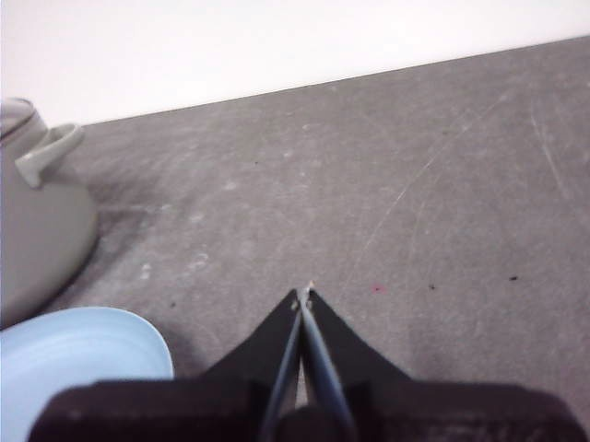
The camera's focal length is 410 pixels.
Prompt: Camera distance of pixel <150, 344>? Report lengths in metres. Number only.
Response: 0.27

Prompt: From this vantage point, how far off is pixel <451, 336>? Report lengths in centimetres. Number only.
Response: 25

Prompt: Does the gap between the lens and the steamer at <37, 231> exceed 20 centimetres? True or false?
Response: True.

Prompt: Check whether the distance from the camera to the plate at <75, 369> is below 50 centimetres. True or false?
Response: True.

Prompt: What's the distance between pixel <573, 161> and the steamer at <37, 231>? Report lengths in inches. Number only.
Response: 18

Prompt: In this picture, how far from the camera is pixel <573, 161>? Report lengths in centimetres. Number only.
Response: 37

